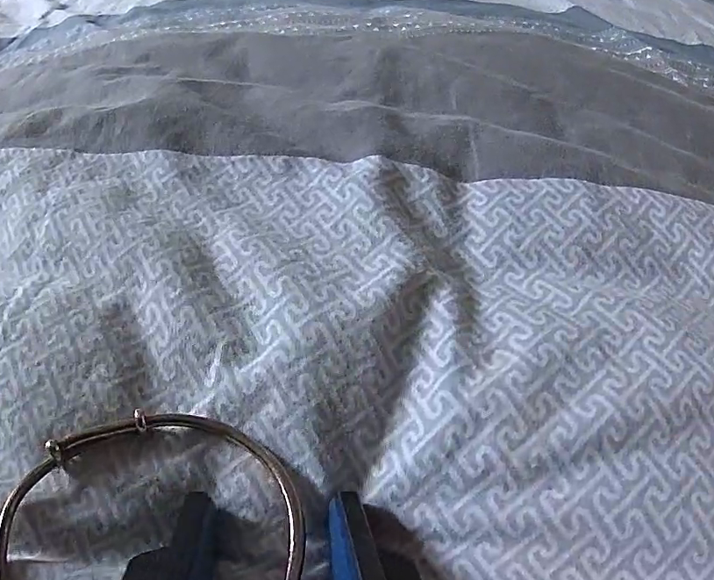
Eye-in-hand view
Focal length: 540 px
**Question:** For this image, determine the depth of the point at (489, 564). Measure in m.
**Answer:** 0.087 meters

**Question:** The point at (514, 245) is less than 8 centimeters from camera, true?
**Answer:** no

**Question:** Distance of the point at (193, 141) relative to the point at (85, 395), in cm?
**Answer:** 10.3 centimeters

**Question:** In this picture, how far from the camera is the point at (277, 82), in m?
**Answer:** 0.224 meters

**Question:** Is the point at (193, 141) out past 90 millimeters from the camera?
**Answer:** yes

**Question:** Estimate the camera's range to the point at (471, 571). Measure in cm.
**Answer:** 8.6 centimeters

